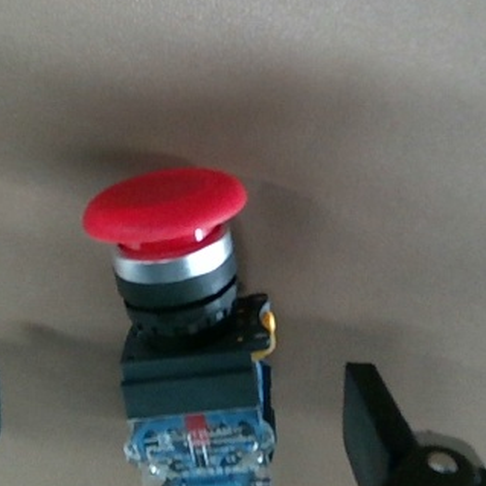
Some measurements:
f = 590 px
the red button measured length (mm): 38
distance from camera to the red button (mm): 130
